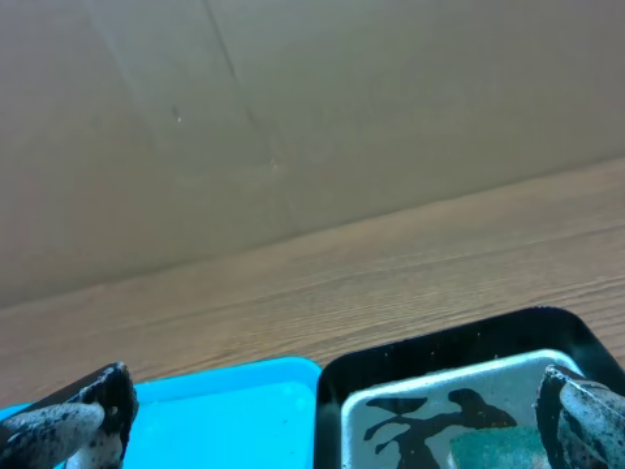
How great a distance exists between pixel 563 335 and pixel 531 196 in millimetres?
291

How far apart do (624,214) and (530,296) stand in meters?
0.166

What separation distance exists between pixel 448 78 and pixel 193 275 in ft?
1.530

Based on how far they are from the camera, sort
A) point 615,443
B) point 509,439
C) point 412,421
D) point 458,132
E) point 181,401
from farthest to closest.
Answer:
point 458,132 > point 181,401 > point 412,421 > point 509,439 > point 615,443

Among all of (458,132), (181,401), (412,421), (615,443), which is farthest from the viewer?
(458,132)

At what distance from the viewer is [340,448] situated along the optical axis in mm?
294

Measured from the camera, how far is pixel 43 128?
645mm

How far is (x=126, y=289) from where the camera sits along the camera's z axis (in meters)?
0.715

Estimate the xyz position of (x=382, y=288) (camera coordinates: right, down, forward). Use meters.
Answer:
(0.077, 0.059, 0.462)

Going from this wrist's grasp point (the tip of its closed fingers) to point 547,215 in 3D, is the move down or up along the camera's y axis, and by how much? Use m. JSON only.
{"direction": "up", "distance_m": 0.057}

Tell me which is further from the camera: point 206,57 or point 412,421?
point 206,57

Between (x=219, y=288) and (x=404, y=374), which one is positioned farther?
(x=219, y=288)

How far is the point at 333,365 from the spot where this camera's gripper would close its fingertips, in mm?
233

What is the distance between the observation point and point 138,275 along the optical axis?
75.2 cm

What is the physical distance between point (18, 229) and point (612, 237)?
0.878 m

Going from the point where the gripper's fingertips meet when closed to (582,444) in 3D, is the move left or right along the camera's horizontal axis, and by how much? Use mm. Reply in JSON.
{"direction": "right", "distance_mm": 46}

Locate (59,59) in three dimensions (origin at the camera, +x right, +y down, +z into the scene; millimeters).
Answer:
(-345, -239, 588)

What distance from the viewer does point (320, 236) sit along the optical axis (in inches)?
25.21

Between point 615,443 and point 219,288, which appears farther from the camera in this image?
point 219,288

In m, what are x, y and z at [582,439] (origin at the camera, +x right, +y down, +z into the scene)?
(0.050, 0.038, 0.076)

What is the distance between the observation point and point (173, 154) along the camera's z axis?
63.2 cm

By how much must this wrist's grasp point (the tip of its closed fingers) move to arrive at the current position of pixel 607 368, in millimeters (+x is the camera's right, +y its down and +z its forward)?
(173, 46, 148)

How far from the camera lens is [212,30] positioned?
1.773ft

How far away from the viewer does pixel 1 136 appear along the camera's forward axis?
26.09 inches

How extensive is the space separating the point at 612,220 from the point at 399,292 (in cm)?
23.7

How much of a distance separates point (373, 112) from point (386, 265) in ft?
0.683

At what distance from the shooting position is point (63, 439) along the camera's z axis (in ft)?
0.247
